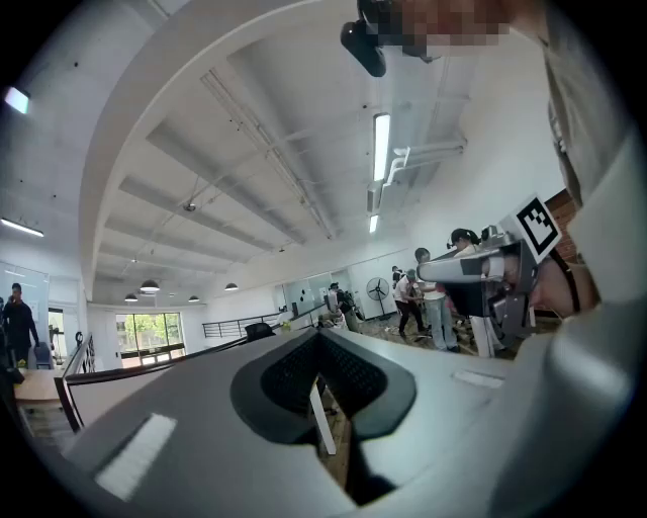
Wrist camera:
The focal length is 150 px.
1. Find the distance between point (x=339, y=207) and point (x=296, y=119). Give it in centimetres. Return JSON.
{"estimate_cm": 276.4}
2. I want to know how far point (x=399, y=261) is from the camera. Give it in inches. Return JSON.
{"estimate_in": 211.3}
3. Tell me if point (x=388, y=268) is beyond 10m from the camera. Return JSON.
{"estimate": false}
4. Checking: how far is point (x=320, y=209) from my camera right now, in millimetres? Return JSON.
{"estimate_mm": 3895}
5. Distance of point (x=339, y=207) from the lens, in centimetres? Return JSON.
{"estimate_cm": 426.6}
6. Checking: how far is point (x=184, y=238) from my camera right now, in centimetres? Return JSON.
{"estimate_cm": 389.2}
